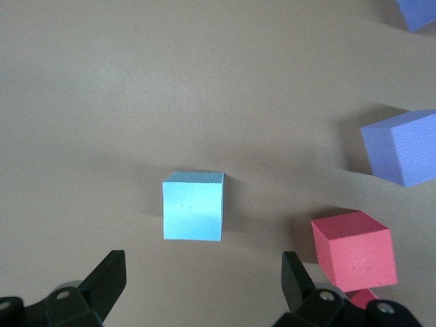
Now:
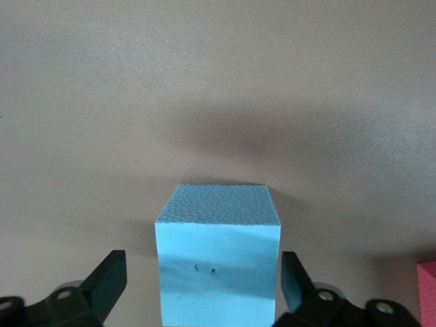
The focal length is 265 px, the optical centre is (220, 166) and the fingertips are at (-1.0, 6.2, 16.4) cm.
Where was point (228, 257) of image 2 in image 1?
[197, 200]
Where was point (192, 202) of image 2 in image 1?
[181, 177]
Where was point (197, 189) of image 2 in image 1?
[185, 173]
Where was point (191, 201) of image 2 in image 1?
[180, 176]
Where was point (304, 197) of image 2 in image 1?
[244, 180]
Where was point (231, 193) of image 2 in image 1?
[203, 175]
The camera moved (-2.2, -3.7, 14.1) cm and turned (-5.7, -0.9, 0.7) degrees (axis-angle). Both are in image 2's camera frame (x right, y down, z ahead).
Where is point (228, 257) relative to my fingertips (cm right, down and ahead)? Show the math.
Match in image 1: (197, 200)
Lens distortion: small
With the camera's turn undone = (197, 200) rotated by (5.7, 0.9, -0.7) degrees = (202, 174)
Shift in y = 174 − 257 = -83 px
Pixels from centre = 174 − 166 = 8 px
Depth = (focal length × move down − pixels from centre × move ahead) / shift = (265 × (-3.7) − 8 × 14.1) / (-83) = (-980.5 − 112.8) / (-83) = -1093.3 / (-83) = 13.2 cm
Right of the camera = (x − centre x) × depth / focal length = (228 − 220) × 13.2 / 265 = 0.4 cm
Down from the camera = (y − centre y) × depth / focal length = (257 − 166) × 13.2 / 265 = 4.5 cm
Offset = (right, down, depth) − fingertips = (0.4, 4.5, 13.2) − (-1.0, 6.2, 16.4) = (1.4, -1.7, -3.2) cm
Between the fingers? no
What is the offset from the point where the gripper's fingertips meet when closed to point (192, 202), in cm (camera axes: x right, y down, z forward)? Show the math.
Match in image 1: (181, 177)
Lens distortion: small
With the camera's turn undone = (181, 177) rotated by (5.7, 0.9, -0.7) degrees = (185, 151)
Shift in y = 151 − 202 = -51 px
Pixels from centre = 151 − 166 = -15 px
Depth = (focal length × move down − pixels from centre × move ahead) / shift = (265 × (-3.7) − (-15) × 14.1) / (-51) = (-980.5 − (-211.5)) / (-51) = -769 / (-51) = 15.1 cm
Right of the camera = (x − centre x) × depth / focal length = (192 − 220) × 15.1 / 265 = -1.6 cm
Down from the camera = (y − centre y) × depth / focal length = (202 − 166) × 15.1 / 265 = 2.1 cm
Offset = (right, down, depth) − fingertips = (-1.6, 2.1, 15.1) − (-1.0, 6.2, 16.4) = (-0.6, -4.1, -1.3) cm
Between the fingers? no
